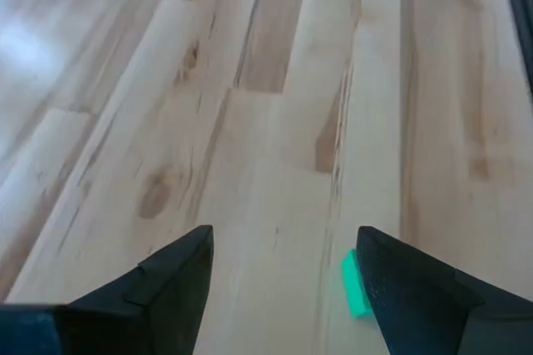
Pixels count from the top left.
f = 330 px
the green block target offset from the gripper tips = Right by 0.042 m / down by 0.063 m / forward by 0.042 m
